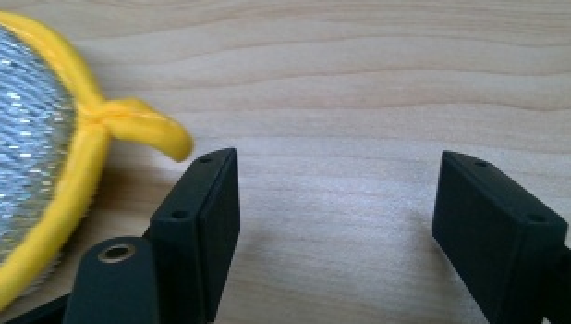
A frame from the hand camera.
Find the depth of the spot at pixel (185, 123). [mm]
Roughly 134 mm.
From this vantage point, how far off is the spot at pixel (119, 154) (mm)?
About 133 mm.
Tell me the distance from the viewpoint to the spot at pixel (425, 80). [mm]
It's roughly 134 mm from the lens.
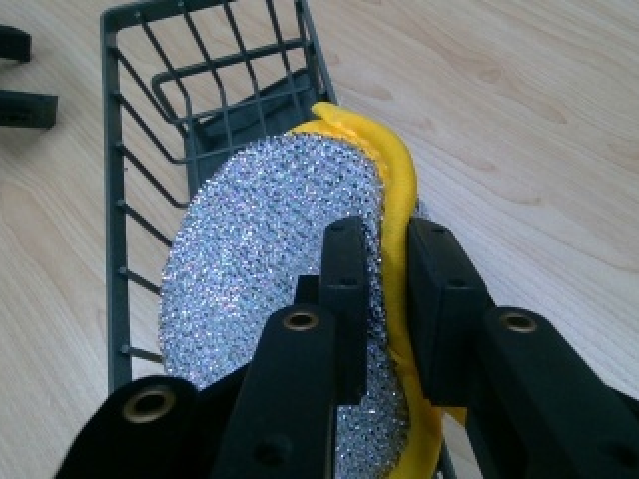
Find the depth of the spot at pixel (230, 324). [mm]
Roughly 104 mm.
From this vantage point, how far off is the spot at pixel (152, 154) (mm)?
About 298 mm.
Tell me the distance from the viewpoint to the spot at pixel (36, 326). [mm]
It's roughly 260 mm from the lens.
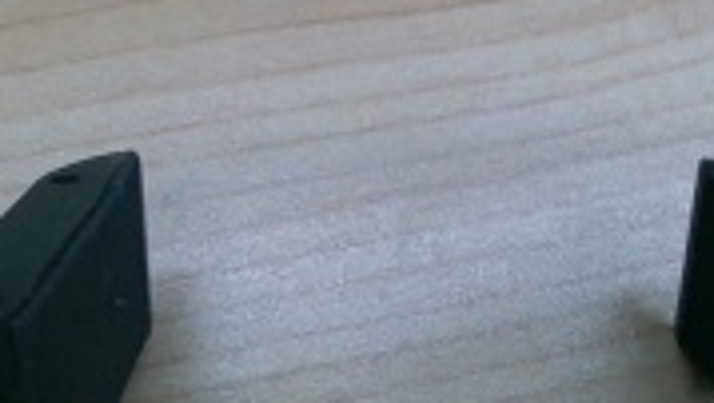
Find the depth of the spot at pixel (508, 293). [mm]
Roughly 114 mm.
From this vantage point, how far off is the spot at pixel (700, 237) (mm)?
About 92 mm.
Tell me the distance from the viewpoint to the spot at pixel (149, 277). [mm]
It's roughly 109 mm from the lens.
